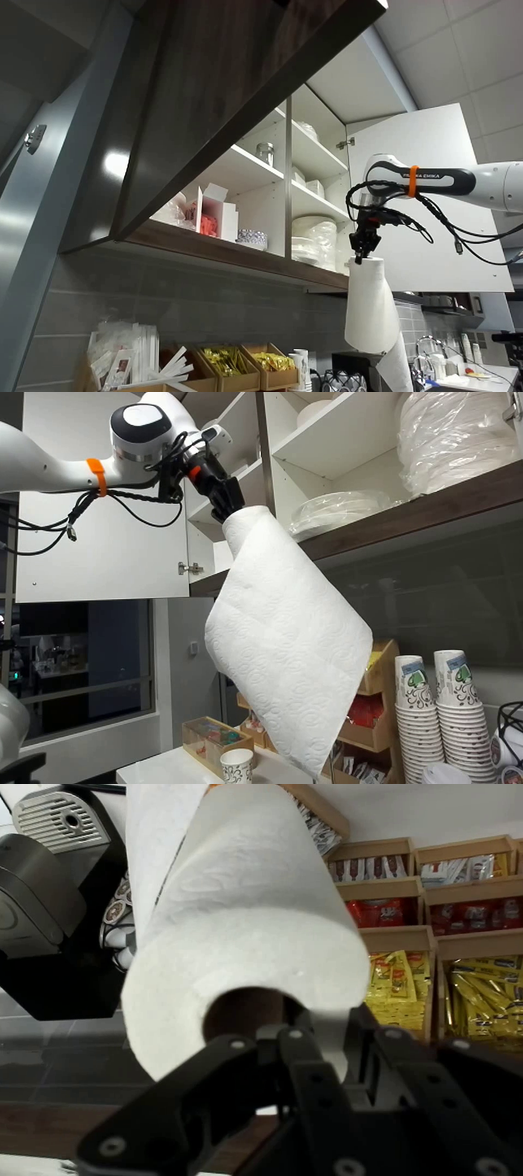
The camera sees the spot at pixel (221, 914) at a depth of 0.131 metres.
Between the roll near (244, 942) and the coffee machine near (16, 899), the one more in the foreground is the roll.
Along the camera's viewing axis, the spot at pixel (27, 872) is 0.622 metres out.
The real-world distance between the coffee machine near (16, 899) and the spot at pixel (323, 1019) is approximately 0.614 metres.
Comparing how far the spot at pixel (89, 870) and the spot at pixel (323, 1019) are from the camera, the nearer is the spot at pixel (323, 1019).
